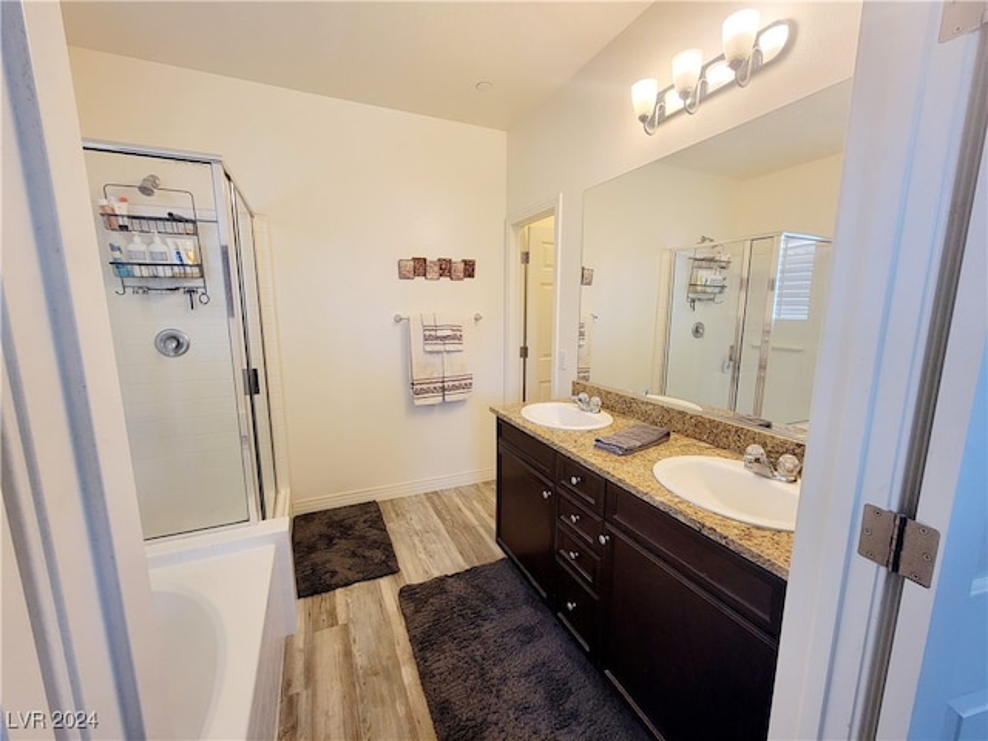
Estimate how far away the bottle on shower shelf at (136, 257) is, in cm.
199.4
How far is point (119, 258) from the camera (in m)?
1.96
